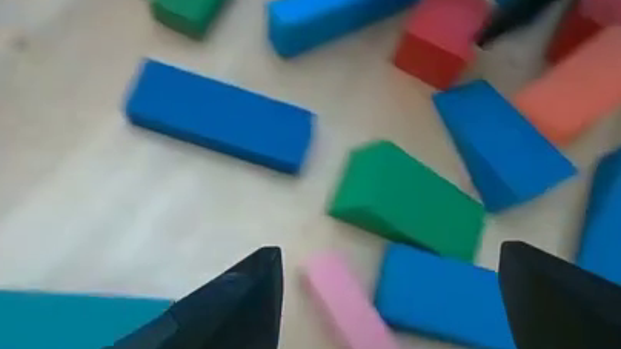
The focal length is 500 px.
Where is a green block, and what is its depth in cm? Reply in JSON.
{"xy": [394, 200], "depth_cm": 18.8}
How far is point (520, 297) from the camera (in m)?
0.09
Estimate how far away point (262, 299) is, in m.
0.09
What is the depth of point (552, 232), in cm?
21.6
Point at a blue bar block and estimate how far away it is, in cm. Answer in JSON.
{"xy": [186, 105], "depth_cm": 19.2}
